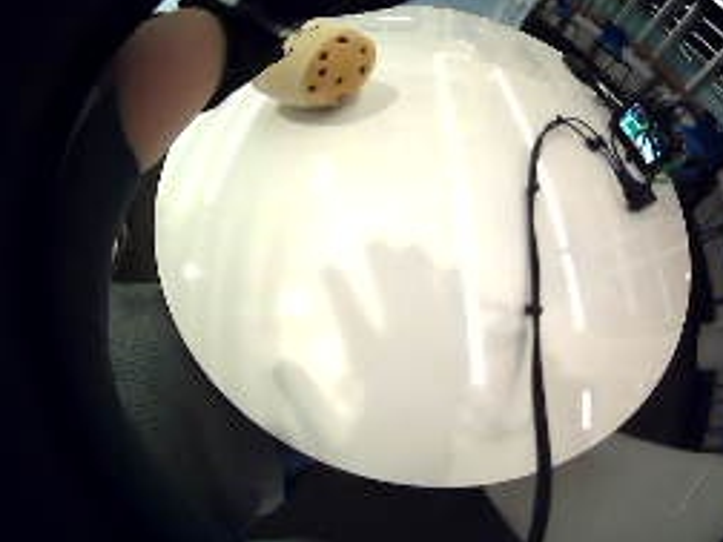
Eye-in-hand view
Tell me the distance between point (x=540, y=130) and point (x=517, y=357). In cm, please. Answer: Estimated: 30.3 centimeters.
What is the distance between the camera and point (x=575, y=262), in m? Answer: The depth is 0.174 meters.
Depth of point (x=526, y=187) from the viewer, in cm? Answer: It's roughly 20.2 centimeters from the lens.
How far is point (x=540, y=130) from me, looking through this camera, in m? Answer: The camera is 0.218 meters from point (x=540, y=130).
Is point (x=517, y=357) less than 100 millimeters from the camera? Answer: No
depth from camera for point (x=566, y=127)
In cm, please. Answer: I'd estimate 21.8 centimeters.
